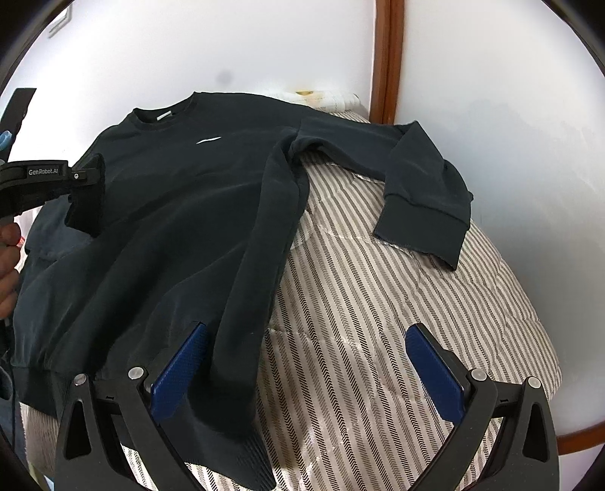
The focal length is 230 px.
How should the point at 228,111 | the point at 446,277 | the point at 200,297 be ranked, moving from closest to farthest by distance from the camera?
the point at 200,297 < the point at 446,277 < the point at 228,111

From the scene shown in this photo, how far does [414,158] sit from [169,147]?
42.6cm

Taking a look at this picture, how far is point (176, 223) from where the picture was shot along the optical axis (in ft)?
0.69

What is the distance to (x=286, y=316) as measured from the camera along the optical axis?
168 mm

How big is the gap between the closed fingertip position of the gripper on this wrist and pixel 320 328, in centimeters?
3.8

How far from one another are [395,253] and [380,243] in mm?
17

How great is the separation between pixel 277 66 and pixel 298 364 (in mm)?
605

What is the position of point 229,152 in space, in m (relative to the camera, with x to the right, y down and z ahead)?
(-0.114, -0.150, 0.315)

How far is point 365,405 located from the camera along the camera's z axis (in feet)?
0.41

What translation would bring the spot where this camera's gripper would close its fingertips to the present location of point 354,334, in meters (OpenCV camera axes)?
(0.034, 0.021, 0.028)

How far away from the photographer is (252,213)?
0.22m

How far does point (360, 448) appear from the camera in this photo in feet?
0.35

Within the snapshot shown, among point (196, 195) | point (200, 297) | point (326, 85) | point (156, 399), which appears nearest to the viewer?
point (156, 399)

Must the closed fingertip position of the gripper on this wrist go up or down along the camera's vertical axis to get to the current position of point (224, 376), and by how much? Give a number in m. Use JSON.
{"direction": "down", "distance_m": 0.029}

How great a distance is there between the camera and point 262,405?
0.13 m

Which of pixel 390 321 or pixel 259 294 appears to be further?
pixel 390 321

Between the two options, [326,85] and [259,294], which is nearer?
[259,294]

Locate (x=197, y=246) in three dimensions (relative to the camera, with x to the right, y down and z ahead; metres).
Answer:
(-0.099, -0.006, 0.198)

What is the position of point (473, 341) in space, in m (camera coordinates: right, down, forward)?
(0.139, 0.073, 0.146)

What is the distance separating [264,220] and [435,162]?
0.847ft

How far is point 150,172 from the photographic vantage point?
30.4cm

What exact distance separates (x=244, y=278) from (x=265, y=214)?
60 millimetres

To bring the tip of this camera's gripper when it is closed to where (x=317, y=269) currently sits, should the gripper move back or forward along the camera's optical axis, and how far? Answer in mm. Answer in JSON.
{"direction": "forward", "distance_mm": 67}

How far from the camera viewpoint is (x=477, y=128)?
12.01 inches

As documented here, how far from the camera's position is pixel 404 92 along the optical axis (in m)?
0.45

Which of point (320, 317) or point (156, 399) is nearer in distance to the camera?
point (156, 399)

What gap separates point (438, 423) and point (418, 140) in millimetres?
343
